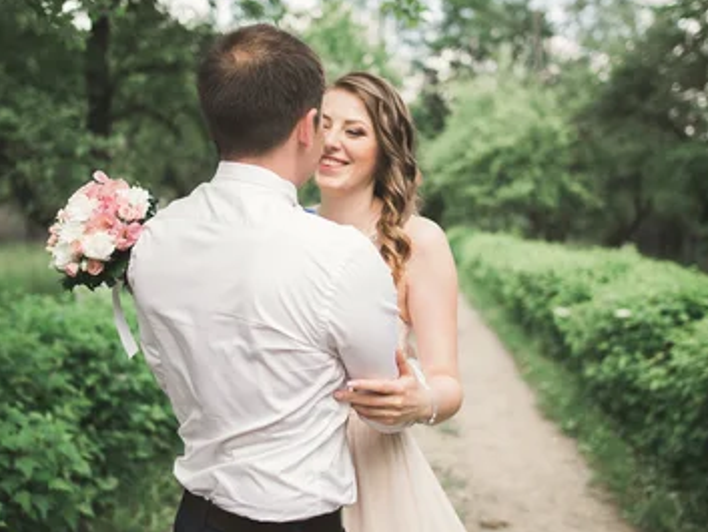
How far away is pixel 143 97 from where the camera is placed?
39.3 ft

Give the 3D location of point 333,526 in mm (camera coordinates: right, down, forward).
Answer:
(-49, 612, 1619)

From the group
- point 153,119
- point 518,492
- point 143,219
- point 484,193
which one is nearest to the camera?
point 143,219

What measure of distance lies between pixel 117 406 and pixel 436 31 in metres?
53.4

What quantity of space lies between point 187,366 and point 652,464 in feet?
17.6

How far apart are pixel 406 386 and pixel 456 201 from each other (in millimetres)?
32986

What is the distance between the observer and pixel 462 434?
767cm

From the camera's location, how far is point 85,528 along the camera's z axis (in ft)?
14.3

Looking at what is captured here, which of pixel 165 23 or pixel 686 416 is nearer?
pixel 686 416

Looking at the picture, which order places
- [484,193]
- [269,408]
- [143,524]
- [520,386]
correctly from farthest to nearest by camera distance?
[484,193] > [520,386] > [143,524] > [269,408]

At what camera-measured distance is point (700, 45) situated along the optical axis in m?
24.0

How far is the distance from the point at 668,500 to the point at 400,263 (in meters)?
3.77

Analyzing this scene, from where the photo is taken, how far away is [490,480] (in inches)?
248

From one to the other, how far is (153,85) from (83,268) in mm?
10421

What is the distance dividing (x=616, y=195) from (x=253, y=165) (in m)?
35.0

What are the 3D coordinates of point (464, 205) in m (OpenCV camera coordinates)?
(5.23, -2.87, 33.65)

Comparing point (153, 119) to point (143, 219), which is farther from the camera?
point (153, 119)

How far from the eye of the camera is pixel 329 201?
2679 millimetres

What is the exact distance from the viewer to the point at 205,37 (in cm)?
1088

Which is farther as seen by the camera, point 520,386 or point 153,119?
point 153,119

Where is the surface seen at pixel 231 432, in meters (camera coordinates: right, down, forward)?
(-0.27, 0.37, 1.53)

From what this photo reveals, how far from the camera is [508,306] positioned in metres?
15.1

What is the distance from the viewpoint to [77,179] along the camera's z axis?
8.49 m
